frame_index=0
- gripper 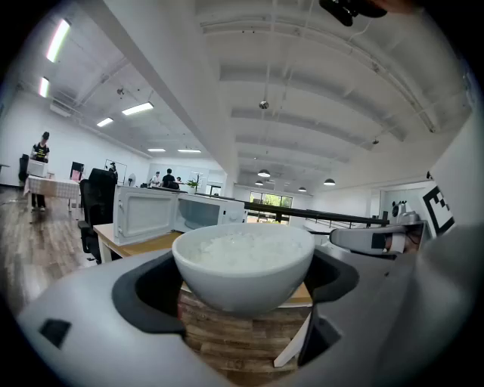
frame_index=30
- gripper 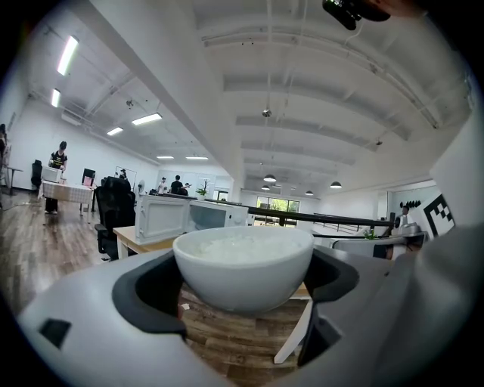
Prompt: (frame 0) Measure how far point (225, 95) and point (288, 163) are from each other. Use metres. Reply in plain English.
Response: The straight-line distance between point (225, 95) and point (288, 163) is 3.88m.

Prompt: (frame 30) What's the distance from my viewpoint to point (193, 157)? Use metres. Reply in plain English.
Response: The range from the camera to point (193, 157) is 5.00m.

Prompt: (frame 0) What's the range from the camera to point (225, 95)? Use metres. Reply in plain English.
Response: The distance from the camera to point (225, 95) comes out to 2.40m.

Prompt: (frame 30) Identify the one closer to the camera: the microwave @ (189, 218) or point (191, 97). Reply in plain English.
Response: Between the microwave @ (189, 218) and point (191, 97), the one closer to the camera is the microwave @ (189, 218).

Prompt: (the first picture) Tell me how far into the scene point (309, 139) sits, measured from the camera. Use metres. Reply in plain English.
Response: Along the camera's viewing axis, point (309, 139) is 3.58m out.

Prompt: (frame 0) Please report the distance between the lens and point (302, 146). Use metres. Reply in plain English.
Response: Judging by eye, point (302, 146) is 4.16m from the camera.

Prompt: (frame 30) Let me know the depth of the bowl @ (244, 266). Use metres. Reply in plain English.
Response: In camera coordinates, the bowl @ (244, 266) has a depth of 0.06m.

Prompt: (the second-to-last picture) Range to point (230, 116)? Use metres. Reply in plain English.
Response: Point (230, 116) appears at a camera distance of 3.16m.

